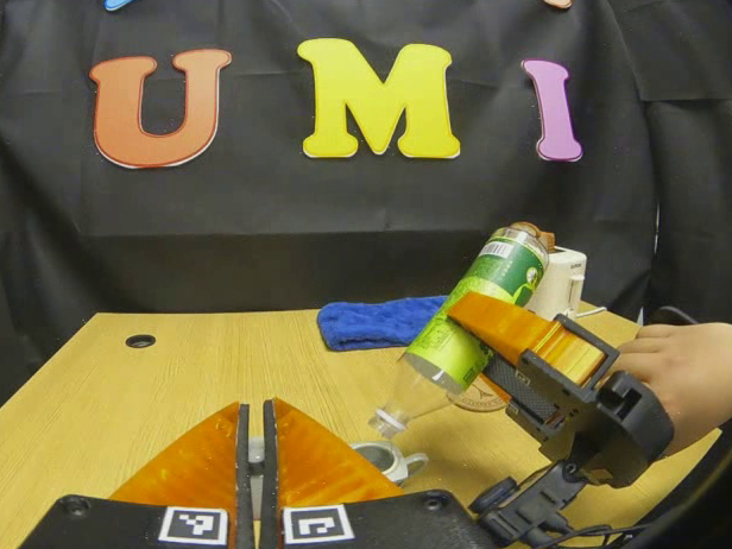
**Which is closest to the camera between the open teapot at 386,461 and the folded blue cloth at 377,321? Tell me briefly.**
The open teapot.

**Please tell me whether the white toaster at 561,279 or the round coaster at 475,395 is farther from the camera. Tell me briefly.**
My answer is the white toaster.

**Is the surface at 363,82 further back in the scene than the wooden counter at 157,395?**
Yep.

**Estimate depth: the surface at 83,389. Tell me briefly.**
The camera is 37.4 centimeters from the surface at 83,389.

